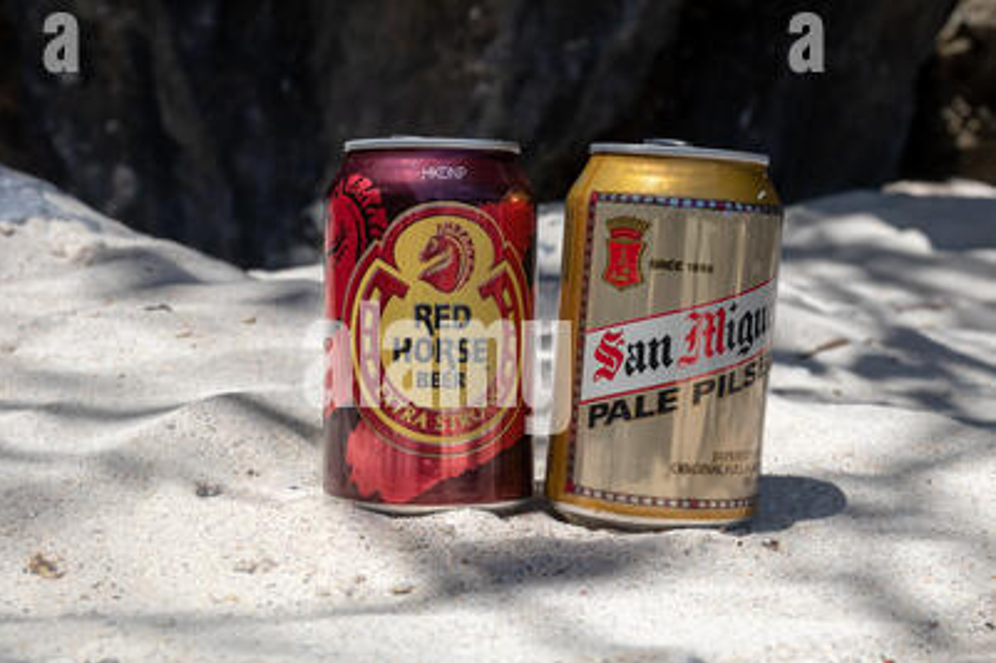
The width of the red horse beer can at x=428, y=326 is 0.062 meters.
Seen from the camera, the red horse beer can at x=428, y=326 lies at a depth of 0.573 meters.
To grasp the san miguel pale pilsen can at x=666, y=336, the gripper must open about 0.063 meters.
